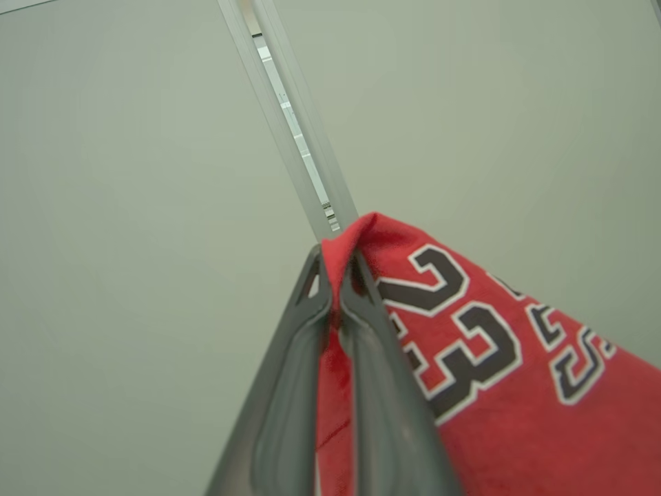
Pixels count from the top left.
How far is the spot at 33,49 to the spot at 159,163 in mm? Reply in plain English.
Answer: It's about 245 millimetres.
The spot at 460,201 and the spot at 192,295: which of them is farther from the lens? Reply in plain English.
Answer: The spot at 460,201 is more distant.
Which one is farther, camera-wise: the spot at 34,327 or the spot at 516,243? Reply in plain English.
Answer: The spot at 516,243, by depth.
